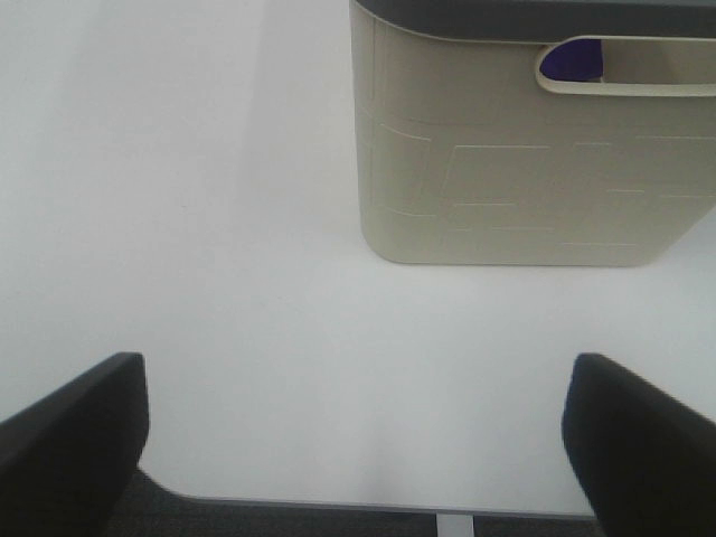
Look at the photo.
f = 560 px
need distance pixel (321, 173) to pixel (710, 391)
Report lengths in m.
Just about 0.301 m.
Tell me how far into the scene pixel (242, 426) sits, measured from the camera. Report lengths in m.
Approximately 0.331 m.
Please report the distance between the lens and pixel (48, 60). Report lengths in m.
Maybe 0.496 m.
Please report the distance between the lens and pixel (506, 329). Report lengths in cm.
Somewhere near 37.0 cm.
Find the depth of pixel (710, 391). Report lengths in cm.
It's 35.3 cm away.
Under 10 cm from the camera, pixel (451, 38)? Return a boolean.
false
